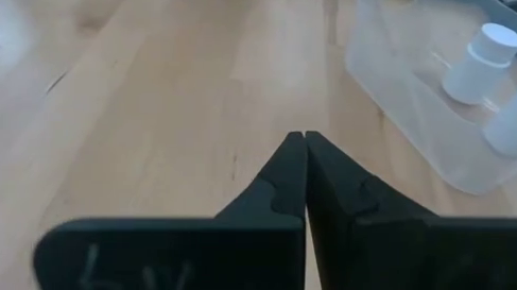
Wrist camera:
- Want the bottle at (474, 74) closer to the image centre? Push it from which side, left or right?
(A) right
(B) left
- A
- If this photo were flipped left to right, which half would the bottle at (474, 74) appear in, right or left?
(A) left
(B) right
- A
- Suppose the robot wants the white cap at (497, 41) dead centre in its view. Should it rotate the camera right or left?
(A) right
(B) left
- A
